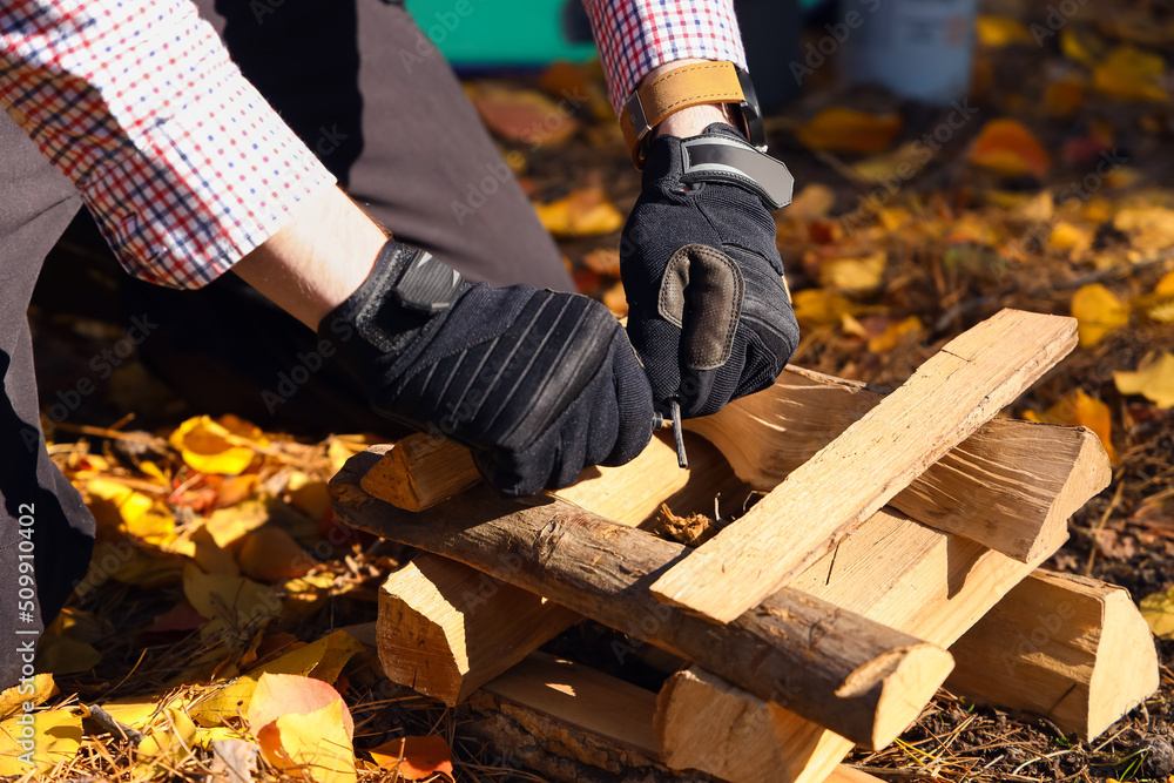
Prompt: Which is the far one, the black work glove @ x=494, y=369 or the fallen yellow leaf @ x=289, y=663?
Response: The fallen yellow leaf

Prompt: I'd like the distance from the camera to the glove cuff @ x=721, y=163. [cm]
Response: About 68.6 centimetres

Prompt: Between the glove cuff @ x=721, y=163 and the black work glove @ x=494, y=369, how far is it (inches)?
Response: About 6.9 inches

